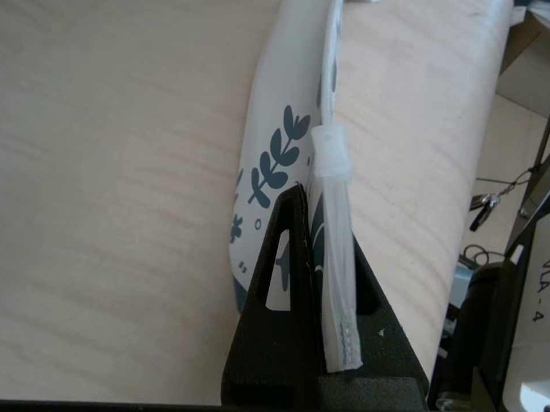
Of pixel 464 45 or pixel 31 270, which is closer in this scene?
pixel 31 270

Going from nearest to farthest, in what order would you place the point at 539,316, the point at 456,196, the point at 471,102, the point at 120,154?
the point at 120,154
the point at 456,196
the point at 471,102
the point at 539,316

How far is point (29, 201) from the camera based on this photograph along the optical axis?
0.534ft

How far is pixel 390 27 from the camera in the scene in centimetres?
26.4

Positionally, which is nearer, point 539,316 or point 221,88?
point 221,88

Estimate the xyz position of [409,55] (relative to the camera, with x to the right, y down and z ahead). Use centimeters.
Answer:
(9.2, -10.3, 25.4)

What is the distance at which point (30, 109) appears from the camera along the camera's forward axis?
0.602 ft

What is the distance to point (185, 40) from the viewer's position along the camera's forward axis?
22.4cm

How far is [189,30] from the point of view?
0.751 ft

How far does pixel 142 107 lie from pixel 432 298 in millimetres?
177

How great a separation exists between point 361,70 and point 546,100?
56.99 inches

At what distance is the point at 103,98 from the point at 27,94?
0.121 ft

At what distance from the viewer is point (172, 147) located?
188mm

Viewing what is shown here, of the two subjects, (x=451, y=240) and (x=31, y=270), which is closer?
(x=31, y=270)

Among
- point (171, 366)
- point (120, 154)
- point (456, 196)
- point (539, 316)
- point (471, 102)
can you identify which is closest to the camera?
point (171, 366)

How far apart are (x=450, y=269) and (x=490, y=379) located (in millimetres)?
180

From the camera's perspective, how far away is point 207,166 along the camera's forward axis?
7.37 inches

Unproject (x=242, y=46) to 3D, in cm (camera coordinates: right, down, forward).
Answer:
(-2.0, -9.9, 23.1)

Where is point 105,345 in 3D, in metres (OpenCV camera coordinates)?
(-0.066, 0.055, 0.143)

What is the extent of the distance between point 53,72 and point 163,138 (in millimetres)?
71

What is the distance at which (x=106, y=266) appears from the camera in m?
0.156

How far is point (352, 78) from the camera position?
0.235 meters

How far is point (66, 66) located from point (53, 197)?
80mm
